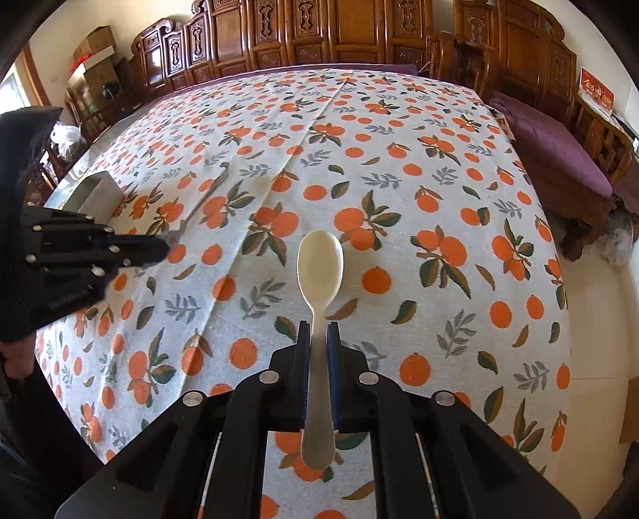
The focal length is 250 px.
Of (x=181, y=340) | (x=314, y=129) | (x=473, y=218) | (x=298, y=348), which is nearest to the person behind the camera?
(x=298, y=348)

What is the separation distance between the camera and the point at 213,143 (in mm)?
312

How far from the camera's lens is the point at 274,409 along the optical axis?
6.9cm

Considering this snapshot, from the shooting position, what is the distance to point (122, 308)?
0.184 meters

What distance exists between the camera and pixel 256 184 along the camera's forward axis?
0.790 feet

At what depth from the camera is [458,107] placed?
31.8 centimetres

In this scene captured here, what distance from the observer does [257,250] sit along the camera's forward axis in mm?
196

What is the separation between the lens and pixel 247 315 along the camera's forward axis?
0.552 feet

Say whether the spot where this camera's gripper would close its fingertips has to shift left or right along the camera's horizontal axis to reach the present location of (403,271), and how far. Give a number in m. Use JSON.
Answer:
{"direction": "right", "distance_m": 0.062}

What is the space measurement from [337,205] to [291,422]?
0.181m

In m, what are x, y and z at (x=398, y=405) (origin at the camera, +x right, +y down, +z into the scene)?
(0.025, 0.042, 0.065)

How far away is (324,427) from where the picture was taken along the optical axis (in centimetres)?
9.1

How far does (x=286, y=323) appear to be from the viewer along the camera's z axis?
16.3cm

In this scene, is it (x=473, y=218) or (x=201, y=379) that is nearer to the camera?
(x=201, y=379)

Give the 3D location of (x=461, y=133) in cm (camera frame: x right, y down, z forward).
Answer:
(20.6, -19.4, 26.8)

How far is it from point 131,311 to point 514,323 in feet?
1.073

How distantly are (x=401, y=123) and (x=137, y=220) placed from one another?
0.372 m

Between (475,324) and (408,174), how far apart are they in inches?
6.27

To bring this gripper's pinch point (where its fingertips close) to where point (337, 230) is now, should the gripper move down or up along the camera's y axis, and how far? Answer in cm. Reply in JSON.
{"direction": "up", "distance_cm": 6.8}

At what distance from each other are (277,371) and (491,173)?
30.0 cm

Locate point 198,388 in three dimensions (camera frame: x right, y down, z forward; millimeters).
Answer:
(-83, 83, 143)

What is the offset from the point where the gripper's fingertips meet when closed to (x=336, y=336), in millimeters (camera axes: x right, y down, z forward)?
(7, -6, -21)

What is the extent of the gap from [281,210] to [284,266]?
6.0 cm

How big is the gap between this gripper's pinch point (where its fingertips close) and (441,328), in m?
0.084

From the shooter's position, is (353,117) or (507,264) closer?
(507,264)

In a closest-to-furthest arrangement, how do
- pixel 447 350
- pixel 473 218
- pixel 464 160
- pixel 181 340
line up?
pixel 447 350
pixel 181 340
pixel 473 218
pixel 464 160

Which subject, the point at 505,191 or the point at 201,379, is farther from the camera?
the point at 505,191
